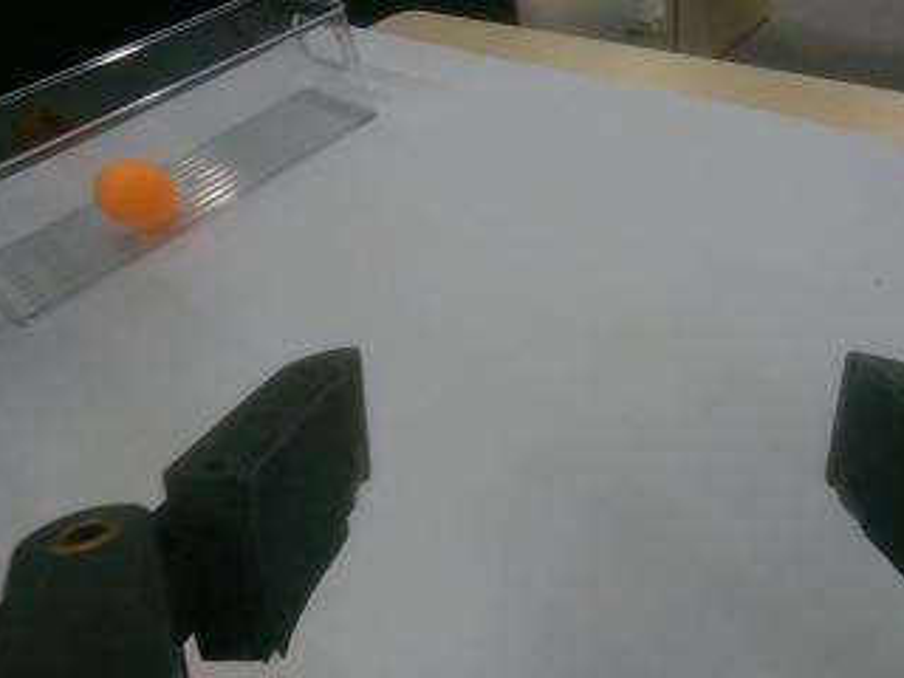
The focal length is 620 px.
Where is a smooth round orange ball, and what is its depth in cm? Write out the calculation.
Pixel: (131, 182)
Endpoints: (135, 159), (135, 227)
Size in the image = 227 - 159 = 68 px
True size ≈ 3.9 cm
Depth = focal length * true size / size in the image = 620 * 3.9 / 68 = 35.6 cm
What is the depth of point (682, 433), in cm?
22.5
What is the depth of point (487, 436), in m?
0.236
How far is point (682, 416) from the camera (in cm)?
23.0
